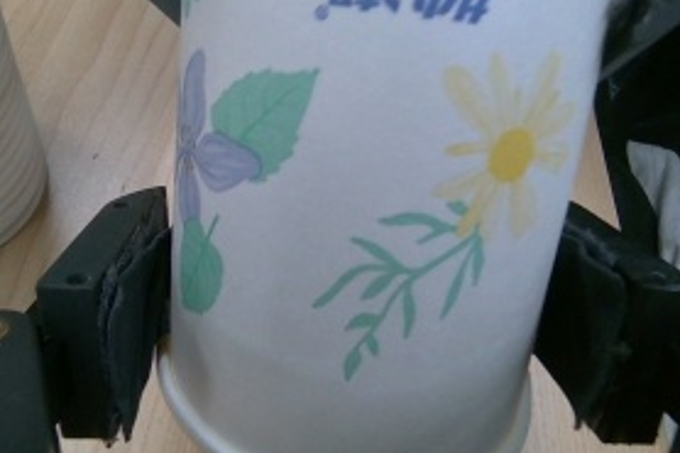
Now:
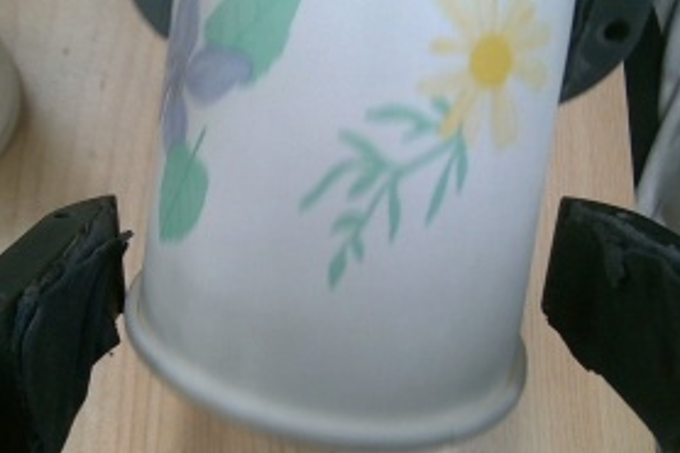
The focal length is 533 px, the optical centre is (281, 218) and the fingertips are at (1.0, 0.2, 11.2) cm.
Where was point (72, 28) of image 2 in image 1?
[105, 137]
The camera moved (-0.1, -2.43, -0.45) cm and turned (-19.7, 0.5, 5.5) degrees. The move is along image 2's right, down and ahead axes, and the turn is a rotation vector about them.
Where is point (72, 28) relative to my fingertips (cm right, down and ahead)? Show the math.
In image 1: (105, 137)
Lens distortion: small
Without the rotation = (105, 137) rotated by (19.7, -0.5, -5.5) degrees = (62, -49)
Disparity in y = -49 − 28 = -77 px
Pixels from centre = -49 − 218 = -267 px
Depth = (focal length × move down − pixels from centre × move ahead) ÷ disparity = (533 × (-2.43) − (-267) × (-0.45)) ÷ (-77) = (-1295.19 − 120.15) ÷ (-77) = -1415.34 ÷ (-77) = 18.4 cm
Right of the camera = (x − centre x) × depth ÷ focal length = (72 − 281) × 18.4 ÷ 533 = -7.2 cm
Down from the camera = (y − centre y) × depth ÷ focal length = (28 − 218) × 18.4 ÷ 533 = -6.6 cm
From the fingertips = (right, down, depth) − fingertips = (-7.2, -6.6, 18.4) − (1.0, 0.2, 11.2) = (-8.2, -6.8, 7.2) cm
Would the fingertips close on that exact spot? no
